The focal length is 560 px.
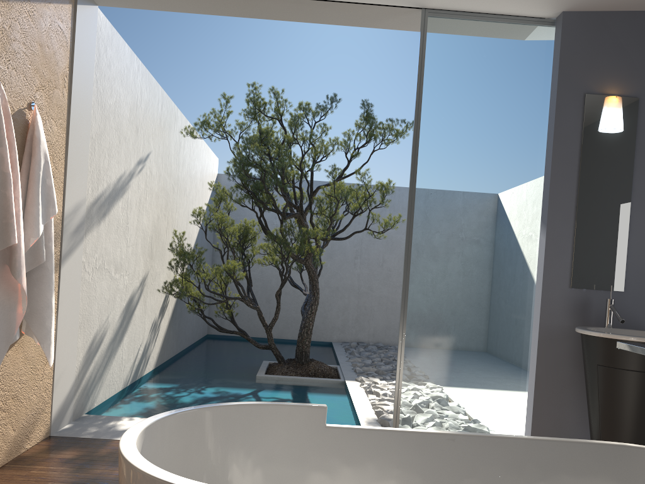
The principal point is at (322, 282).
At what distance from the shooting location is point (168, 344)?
22.4ft

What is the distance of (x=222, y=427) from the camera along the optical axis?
1979 millimetres

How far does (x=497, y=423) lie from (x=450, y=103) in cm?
218

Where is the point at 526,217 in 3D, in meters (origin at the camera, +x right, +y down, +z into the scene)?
(1.38, -0.44, 3.76)

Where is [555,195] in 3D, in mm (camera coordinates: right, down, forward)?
(1524, -568, 3648)

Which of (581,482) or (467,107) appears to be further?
(467,107)

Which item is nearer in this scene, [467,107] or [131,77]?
[467,107]

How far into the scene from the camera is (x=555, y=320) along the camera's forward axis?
3667 millimetres

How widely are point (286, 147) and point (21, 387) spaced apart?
413cm

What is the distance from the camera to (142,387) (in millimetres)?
5502

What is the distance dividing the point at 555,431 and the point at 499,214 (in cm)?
149

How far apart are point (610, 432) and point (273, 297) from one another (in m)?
6.91

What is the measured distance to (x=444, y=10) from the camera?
3.70 meters

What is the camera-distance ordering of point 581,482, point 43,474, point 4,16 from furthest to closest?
point 43,474 > point 4,16 > point 581,482

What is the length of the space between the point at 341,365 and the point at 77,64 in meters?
4.75

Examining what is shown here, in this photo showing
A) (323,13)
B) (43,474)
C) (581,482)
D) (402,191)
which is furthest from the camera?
(402,191)

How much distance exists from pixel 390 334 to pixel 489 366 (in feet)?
19.3

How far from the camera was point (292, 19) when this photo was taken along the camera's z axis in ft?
13.1

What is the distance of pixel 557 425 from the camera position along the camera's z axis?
3683mm

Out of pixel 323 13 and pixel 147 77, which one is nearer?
pixel 323 13

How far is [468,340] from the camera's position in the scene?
3.77 meters

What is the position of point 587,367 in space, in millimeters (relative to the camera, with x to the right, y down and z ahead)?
(1561, 497, 3275)

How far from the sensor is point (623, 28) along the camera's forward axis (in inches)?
143
